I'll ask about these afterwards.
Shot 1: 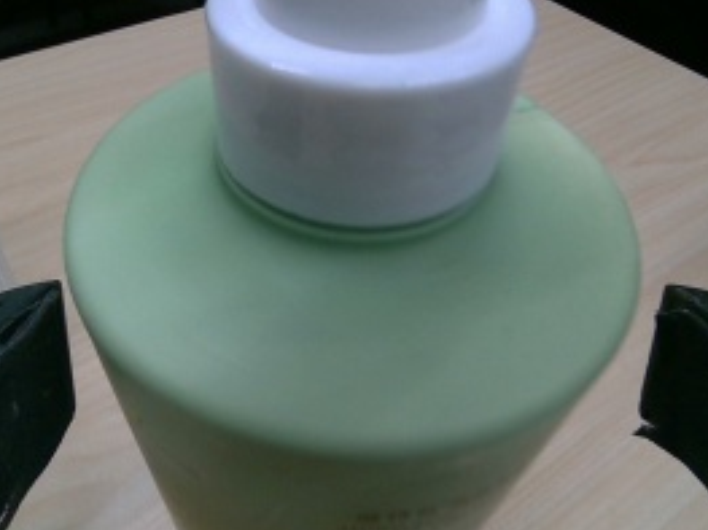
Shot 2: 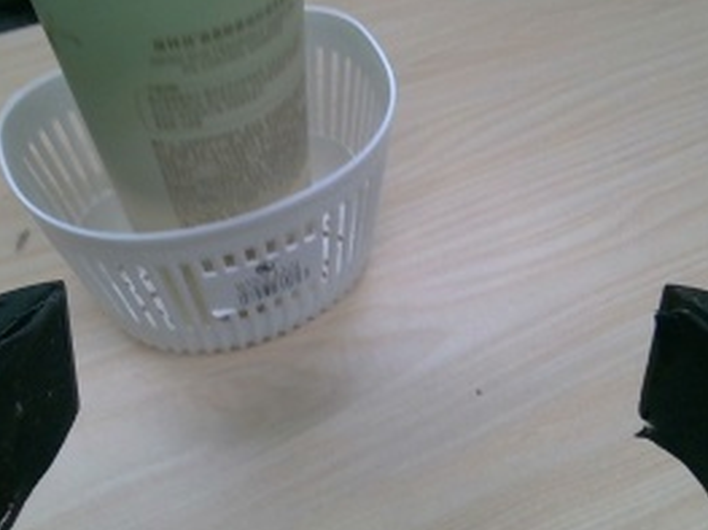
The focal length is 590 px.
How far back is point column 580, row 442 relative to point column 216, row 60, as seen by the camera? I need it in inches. That's about 4.1 inches.
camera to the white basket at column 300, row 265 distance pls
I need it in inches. About 9.2 inches.
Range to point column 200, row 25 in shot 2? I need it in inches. Roughly 5.7 inches.
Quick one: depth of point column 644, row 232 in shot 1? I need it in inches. It's roughly 14.0 inches from the lens.
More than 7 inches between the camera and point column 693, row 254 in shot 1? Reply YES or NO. YES
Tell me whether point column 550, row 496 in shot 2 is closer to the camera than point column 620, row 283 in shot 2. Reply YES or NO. YES
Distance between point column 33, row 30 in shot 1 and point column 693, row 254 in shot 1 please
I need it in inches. I'd say 72.7 inches.
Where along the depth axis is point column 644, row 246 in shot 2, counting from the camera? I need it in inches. 12.6 inches from the camera.
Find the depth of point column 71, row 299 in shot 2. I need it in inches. The camera is 11.5 inches from point column 71, row 299 in shot 2.
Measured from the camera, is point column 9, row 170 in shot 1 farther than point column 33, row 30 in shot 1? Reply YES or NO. NO
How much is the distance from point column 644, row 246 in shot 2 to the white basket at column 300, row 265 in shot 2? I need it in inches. Roughly 7.6 inches.
